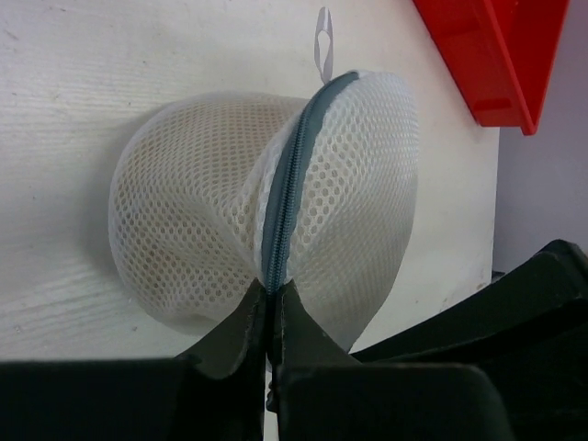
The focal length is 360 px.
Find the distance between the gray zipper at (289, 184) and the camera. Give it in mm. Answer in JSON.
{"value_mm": 130}
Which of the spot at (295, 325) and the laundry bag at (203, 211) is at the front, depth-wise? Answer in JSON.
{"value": "spot at (295, 325)"}
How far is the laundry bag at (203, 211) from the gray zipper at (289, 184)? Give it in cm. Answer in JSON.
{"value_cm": 4.1}
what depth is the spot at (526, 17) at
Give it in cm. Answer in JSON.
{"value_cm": 59.9}
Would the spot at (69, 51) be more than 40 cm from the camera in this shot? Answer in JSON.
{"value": false}
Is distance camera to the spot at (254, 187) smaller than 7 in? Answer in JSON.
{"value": true}
